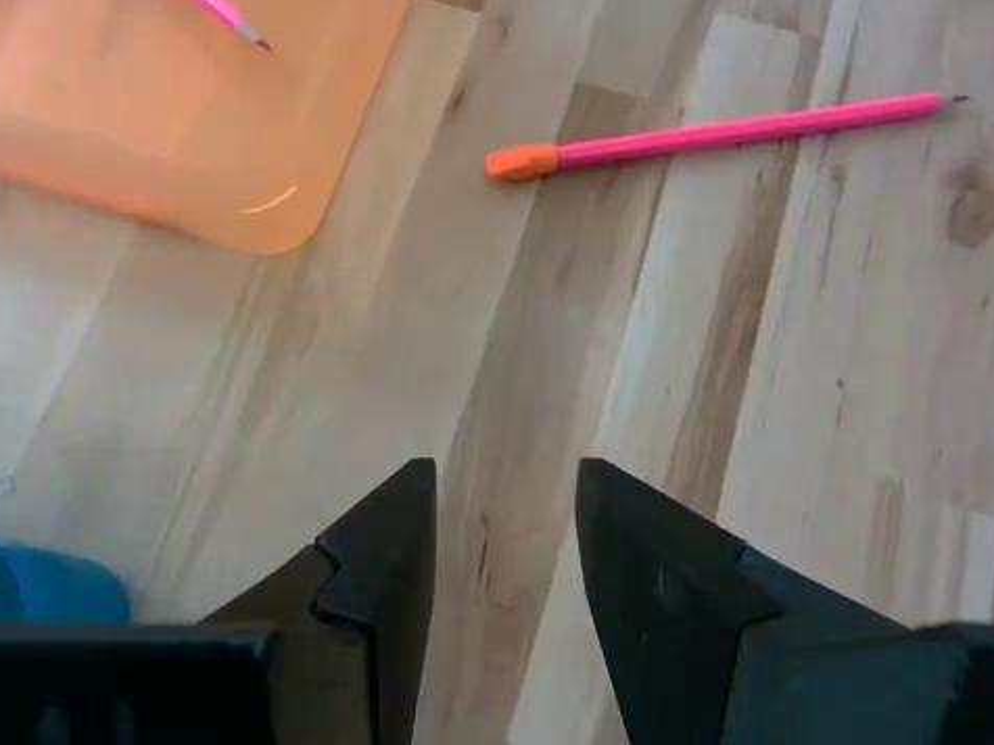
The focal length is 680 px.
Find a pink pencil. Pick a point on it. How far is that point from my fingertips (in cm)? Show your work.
Where the fingertips would meet: at (518, 493), depth ≈ 11.0 cm
Pink pencil: at (527, 161), depth ≈ 24.4 cm
Forward = object depth − fingertip depth = 24.4 − 11.0 = 13.4 cm
Right of the fingertips ≈ 1.6 cm
Down from the fingertips ≈ -9.6 cm
Straight-line distance = √(forward² + right² + down²) = √(13.4² + 1.6² + (-9.6)²) = 16.6 cm
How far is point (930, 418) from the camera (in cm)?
22.4
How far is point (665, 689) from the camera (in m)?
0.07
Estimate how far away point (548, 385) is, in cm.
22.8
